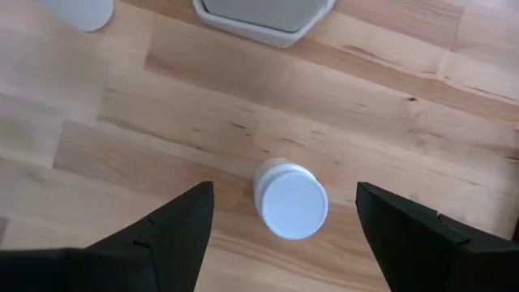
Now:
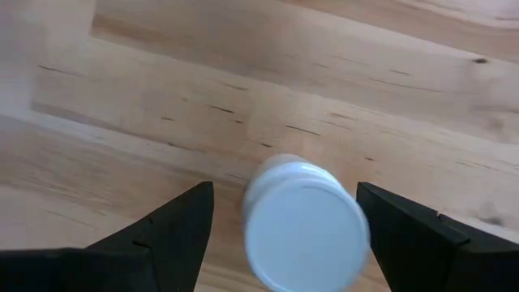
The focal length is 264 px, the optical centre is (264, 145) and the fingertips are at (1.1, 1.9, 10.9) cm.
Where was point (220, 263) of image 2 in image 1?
[228, 233]
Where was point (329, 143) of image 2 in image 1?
[310, 151]
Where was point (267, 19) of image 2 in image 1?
[270, 63]
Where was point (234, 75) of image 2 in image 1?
[246, 101]
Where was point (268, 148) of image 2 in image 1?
[267, 153]
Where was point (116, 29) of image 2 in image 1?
[162, 65]
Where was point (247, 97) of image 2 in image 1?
[255, 117]
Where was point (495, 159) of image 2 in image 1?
[419, 165]
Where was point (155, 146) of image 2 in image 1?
[187, 149]
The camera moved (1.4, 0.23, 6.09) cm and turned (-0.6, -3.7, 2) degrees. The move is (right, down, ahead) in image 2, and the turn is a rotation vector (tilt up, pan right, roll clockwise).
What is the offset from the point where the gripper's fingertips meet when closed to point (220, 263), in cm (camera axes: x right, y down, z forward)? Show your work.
In image 1: (228, 233)
Lens distortion: small
With the camera's turn undone = (228, 233) rotated by (0.6, 3.7, -2) degrees = (248, 230)
Disparity in y = 230 − 263 = -33 px
Pixels from centre = 230 − 145 = 85 px
Depth = (focal length × move down − pixels from centre × move ahead) / disparity = (264 × 0.23 − 85 × 6.09) / (-33) = (60.72 − 517.65) / (-33) = -456.93 / (-33) = 13.8 cm
Right of the camera = (x − centre x) × depth / focal length = (220 − 264) × 13.8 / 264 = -2.3 cm
Down from the camera = (y − centre y) × depth / focal length = (263 − 145) × 13.8 / 264 = 6.2 cm
From the fingertips = (right, down, depth) − fingertips = (-2.3, 6.2, 13.8) − (1.1, 1.9, 10.9) = (-3.4, 4.3, 2.9) cm
Would the fingertips close on that exact spot? no
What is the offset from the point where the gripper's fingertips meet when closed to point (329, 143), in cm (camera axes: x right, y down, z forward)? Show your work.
In image 1: (310, 151)
Lens distortion: small
With the camera's turn undone = (310, 151) rotated by (0.6, 3.7, -2) degrees = (328, 146)
Disparity in y = 146 − 143 = 3 px, too small to triangulate
Depth by eye ≈ 14.2 cm
Right of the camera = (x − centre x) × depth / focal length = (329 − 264) × 14.2 / 264 = 3.5 cm
Down from the camera = (y − centre y) × depth / focal length = (143 − 145) × 14.2 / 264 = -0.1 cm
From the fingertips = (right, down, depth) − fingertips = (3.5, -0.1, 14.2) − (1.1, 1.9, 10.9) = (2.4, -2.0, 3.3) cm
Would the fingertips close on that exact spot? no
